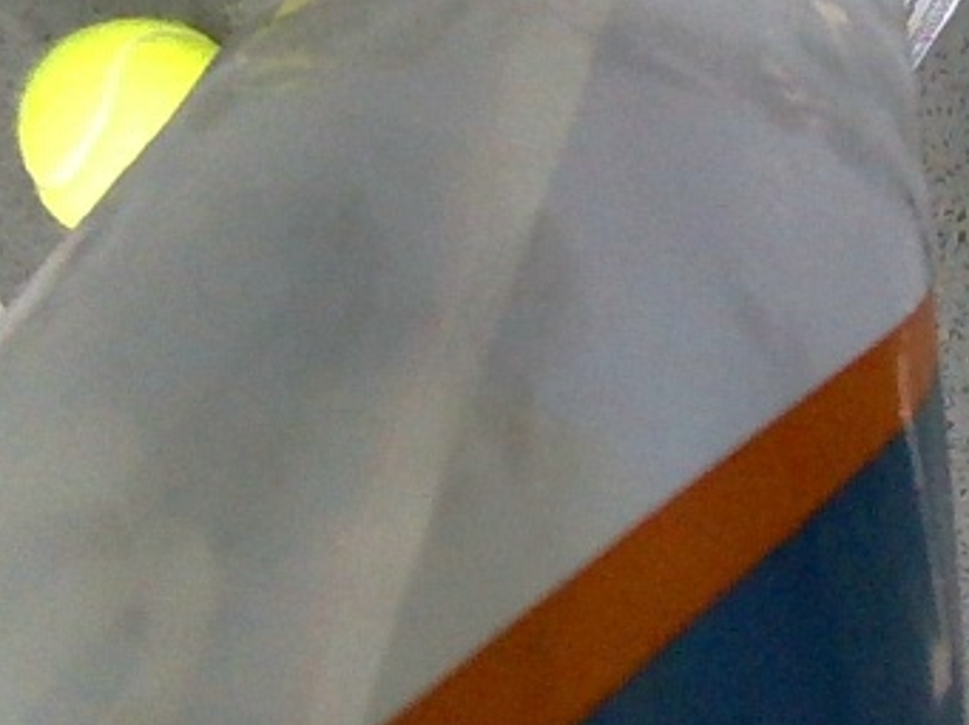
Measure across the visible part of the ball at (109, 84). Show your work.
Real size ≈ 5.8 cm
Edges: (32, 175), (163, 21)
Size in the image = sqrt((163 - 32)^2 + (175 - 21)^2) = 202 px
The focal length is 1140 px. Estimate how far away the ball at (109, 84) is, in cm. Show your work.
Depth = focal length * real size / size in the image = 1140 * 5.8 / 202 = 32.7 cm
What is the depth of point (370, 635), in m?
0.062
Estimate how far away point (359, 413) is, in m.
0.069
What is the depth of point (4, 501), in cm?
6.8
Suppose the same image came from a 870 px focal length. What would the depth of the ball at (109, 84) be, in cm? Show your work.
Depth = focal length * real size / size in the image = 870 * 5.8 / 202 = 25.0 cm
